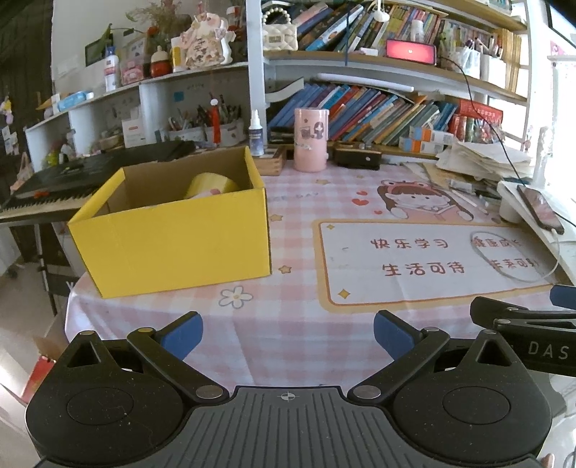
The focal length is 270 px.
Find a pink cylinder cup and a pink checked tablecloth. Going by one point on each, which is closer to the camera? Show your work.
Pink cylinder cup: at (310, 140), depth ≈ 61.6 cm
Pink checked tablecloth: at (288, 324), depth ≈ 28.1 cm
Depths: 28.1 < 61.6
Answer: pink checked tablecloth
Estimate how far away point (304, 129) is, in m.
0.607
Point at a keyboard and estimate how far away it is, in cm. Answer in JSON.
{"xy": [82, 179], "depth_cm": 66.2}
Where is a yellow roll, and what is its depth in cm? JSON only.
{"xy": [210, 184], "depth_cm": 37.9}
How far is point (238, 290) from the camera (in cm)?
31.7
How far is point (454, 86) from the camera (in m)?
0.740
